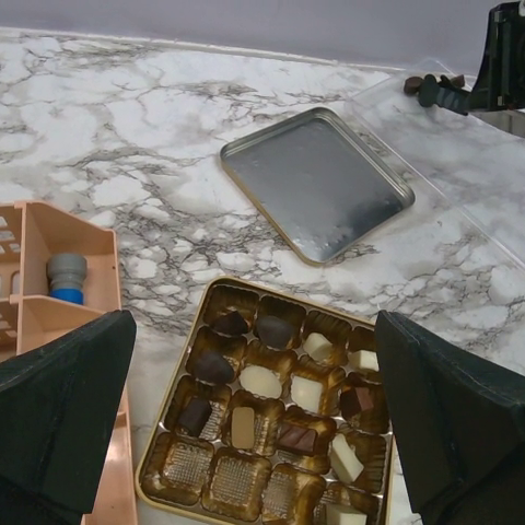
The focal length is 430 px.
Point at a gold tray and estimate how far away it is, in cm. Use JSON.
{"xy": [197, 478], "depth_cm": 33.3}
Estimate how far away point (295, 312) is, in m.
0.377
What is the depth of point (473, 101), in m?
0.497
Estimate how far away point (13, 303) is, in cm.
29.0
